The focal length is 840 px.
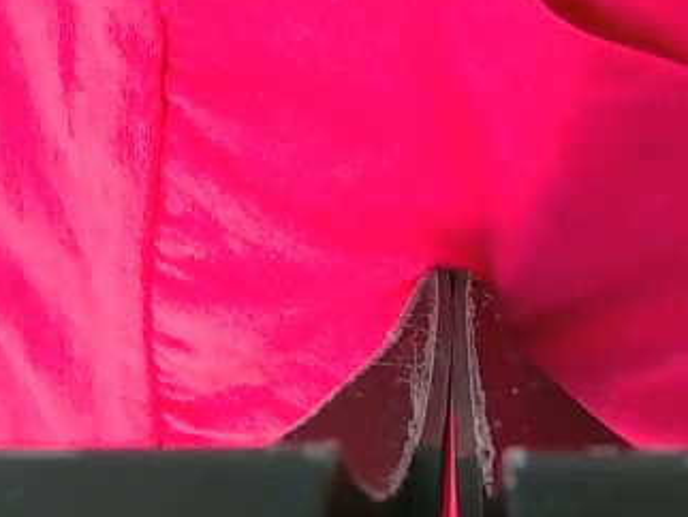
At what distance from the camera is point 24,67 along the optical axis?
6.66 inches

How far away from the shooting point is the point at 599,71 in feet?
0.400

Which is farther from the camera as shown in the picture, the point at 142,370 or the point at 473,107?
the point at 142,370

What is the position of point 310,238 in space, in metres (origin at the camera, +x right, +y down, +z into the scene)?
(-0.006, -0.004, 0.152)

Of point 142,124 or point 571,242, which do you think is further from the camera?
point 142,124

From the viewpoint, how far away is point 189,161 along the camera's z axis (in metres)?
0.157

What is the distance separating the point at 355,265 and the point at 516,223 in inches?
1.21

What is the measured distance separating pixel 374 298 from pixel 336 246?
11 mm

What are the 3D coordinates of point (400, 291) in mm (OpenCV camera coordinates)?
(10, 6, 150)

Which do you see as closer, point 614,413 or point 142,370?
point 614,413

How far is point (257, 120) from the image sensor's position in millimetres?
150

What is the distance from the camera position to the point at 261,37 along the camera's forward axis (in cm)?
14.4

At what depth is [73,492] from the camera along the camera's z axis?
36 mm

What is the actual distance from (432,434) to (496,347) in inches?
1.10

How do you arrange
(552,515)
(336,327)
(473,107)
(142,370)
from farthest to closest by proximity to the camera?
(142,370) > (336,327) > (473,107) > (552,515)

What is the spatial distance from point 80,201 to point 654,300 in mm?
111

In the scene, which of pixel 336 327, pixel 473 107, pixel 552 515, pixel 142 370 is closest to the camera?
pixel 552 515

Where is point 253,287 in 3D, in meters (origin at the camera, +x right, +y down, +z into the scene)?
(-0.016, 0.005, 0.160)

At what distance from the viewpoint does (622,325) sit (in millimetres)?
138

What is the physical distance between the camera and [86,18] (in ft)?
0.516

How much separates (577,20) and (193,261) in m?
0.084

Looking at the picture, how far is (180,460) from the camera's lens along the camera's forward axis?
1.44 inches
